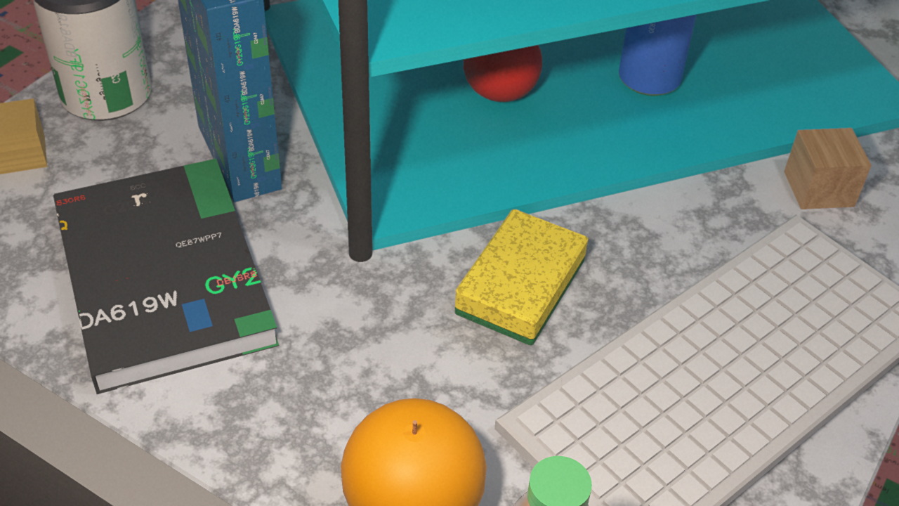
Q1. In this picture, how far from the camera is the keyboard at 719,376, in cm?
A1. 74.2

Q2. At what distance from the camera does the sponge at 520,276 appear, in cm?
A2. 78.5

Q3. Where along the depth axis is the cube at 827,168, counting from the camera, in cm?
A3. 84.9

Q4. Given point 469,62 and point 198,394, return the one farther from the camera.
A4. point 469,62

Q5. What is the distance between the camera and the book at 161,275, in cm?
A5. 78.2

